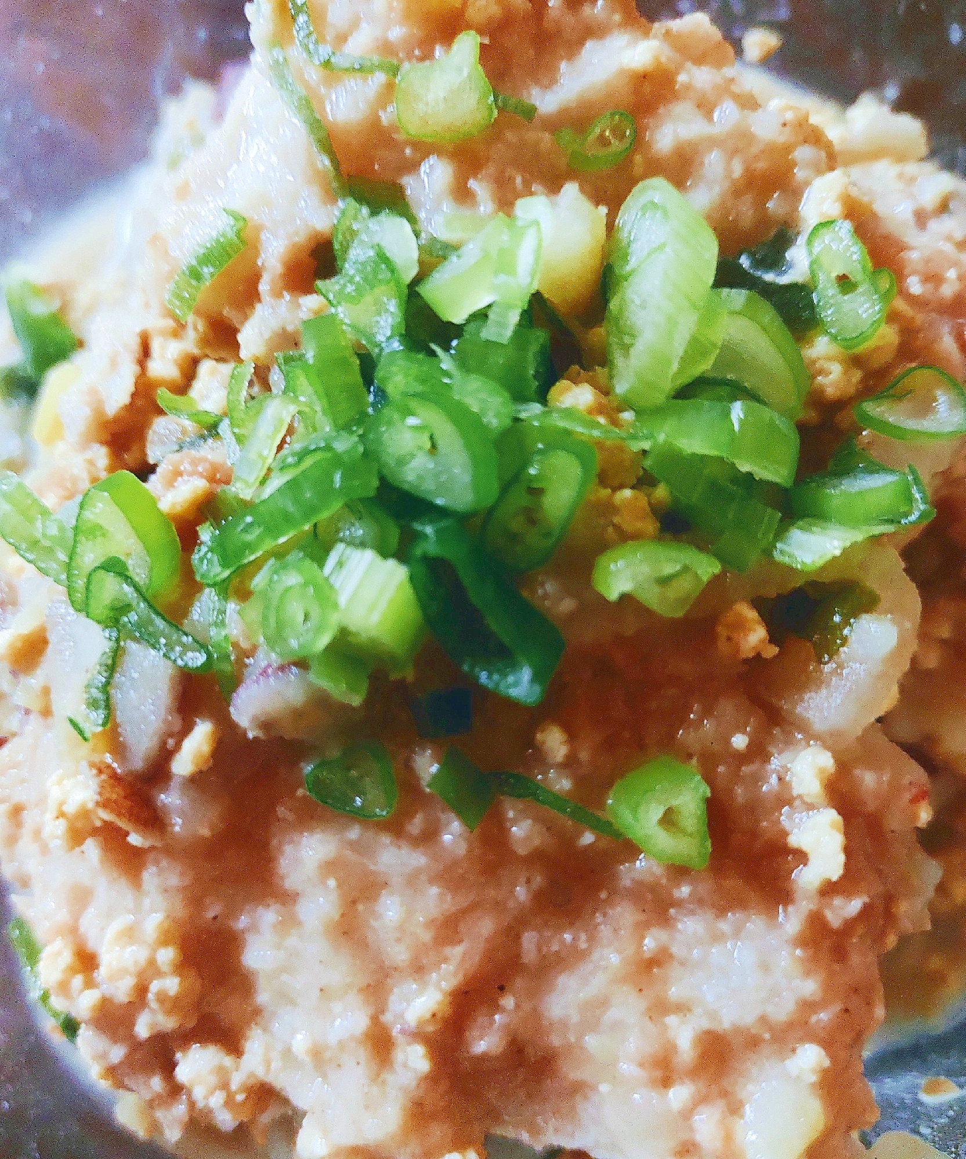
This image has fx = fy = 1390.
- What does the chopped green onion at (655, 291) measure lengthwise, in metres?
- 0.018 meters
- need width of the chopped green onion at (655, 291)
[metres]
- 0.008 meters
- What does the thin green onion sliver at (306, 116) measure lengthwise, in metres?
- 0.014 meters
